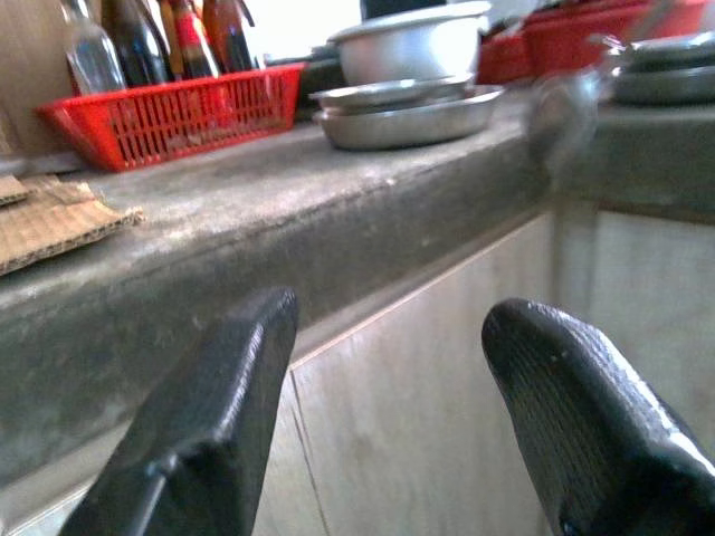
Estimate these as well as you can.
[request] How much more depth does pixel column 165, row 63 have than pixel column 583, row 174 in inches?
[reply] Around 4.9 in, I think.
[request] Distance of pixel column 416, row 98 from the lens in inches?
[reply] Close to 15.0 in.
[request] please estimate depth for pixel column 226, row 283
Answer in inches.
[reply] Pixel column 226, row 283 sits about 9.9 in away.
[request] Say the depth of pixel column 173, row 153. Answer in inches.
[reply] I'd say 21.6 in.
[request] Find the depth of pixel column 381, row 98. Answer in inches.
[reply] It's 14.9 in away.
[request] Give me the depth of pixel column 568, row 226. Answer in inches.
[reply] Roughly 18.6 in from the viewpoint.
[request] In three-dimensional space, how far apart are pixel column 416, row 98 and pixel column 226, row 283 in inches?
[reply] I get 9.1 in.
